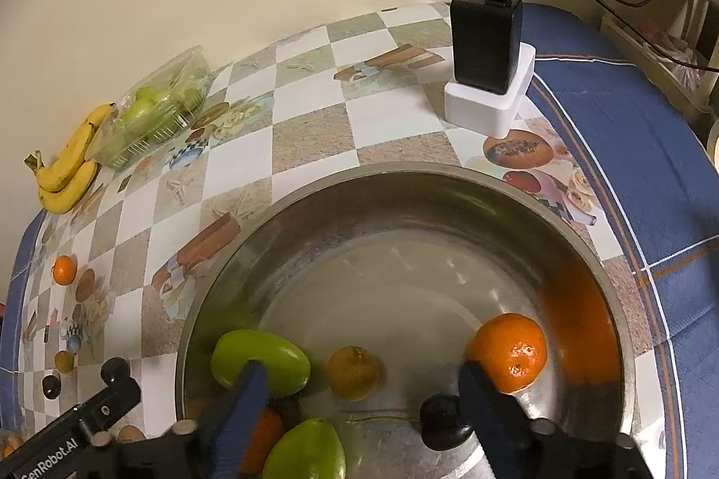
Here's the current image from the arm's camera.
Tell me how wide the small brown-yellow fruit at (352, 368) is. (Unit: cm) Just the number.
2.6

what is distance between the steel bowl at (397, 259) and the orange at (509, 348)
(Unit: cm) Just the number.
8.1

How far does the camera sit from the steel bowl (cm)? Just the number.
17.3

